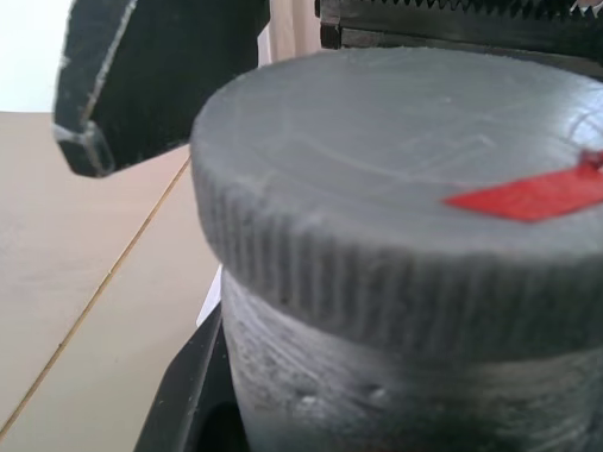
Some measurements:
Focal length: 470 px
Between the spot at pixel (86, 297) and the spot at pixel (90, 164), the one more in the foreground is the spot at pixel (90, 164).
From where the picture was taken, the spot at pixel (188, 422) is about 6 cm away.
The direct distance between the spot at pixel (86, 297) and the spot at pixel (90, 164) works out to 33 cm.
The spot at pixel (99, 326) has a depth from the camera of 33 cm.
